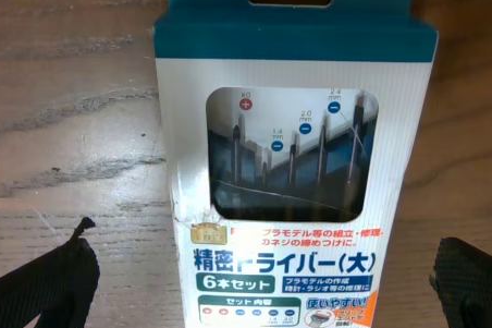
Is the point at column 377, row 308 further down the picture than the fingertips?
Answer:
yes
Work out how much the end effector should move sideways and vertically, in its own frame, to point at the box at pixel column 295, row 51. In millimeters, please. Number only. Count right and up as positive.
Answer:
9, 53
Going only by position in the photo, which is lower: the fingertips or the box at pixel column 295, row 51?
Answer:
the fingertips
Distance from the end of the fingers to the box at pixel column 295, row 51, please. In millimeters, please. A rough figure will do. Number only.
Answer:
58
